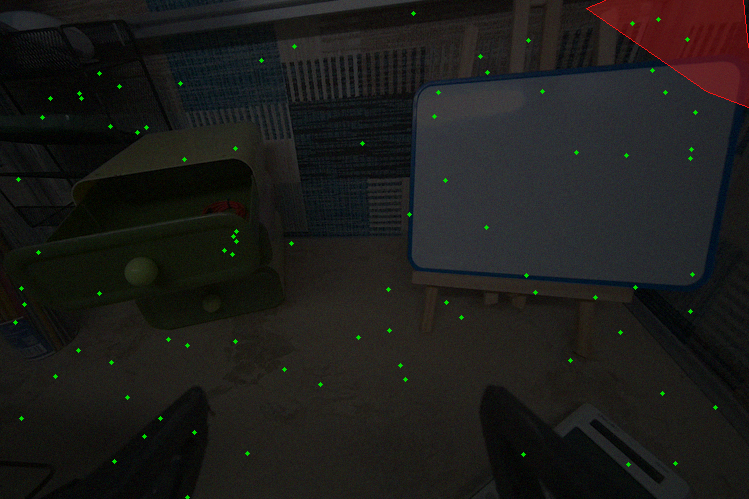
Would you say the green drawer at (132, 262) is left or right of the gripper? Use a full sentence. To line up with the green drawer at (132, 262), the gripper must shift left.
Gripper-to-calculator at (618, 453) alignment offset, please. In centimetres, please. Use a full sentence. Lining up the fingers on the calculator at (618, 453) means moving them 23.7 centimetres right and 17.8 centimetres down.
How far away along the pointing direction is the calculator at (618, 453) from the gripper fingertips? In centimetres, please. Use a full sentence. The fingertips would draw even with the calculator at (618, 453) after a forward move of 8.6 centimetres.
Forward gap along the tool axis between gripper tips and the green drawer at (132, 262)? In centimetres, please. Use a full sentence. The green drawer at (132, 262) lies ahead of the gripper tips, along the gripper axis, by 15.5 centimetres.
